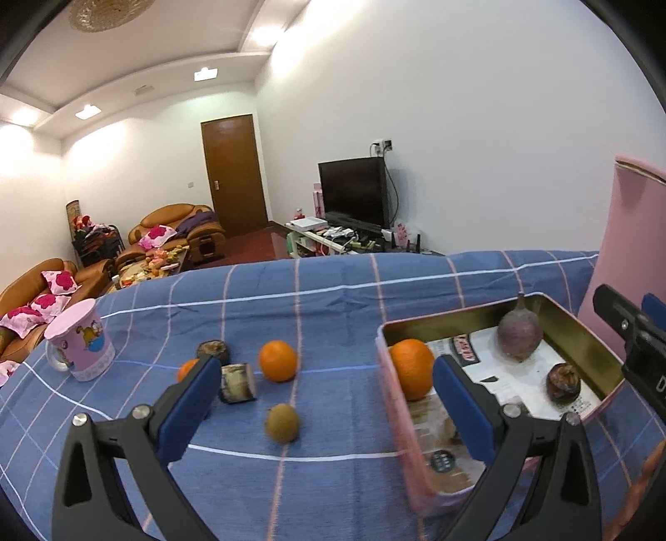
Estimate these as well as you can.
Query: Need the farther of the spot at pixel (323, 147) and the spot at pixel (151, 233) from the camera. Format: JSON
Result: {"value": "spot at pixel (151, 233)"}
Query: Estimate how far from the lens the spot at pixel (369, 196) is. (Unit: centimetres) Round it. Format: JSON
Result: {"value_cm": 153}
Query: Estimate the distance from the camera to the spot at pixel (330, 291). (Unit: centimetres) Round it. Format: JSON
Result: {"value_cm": 27}
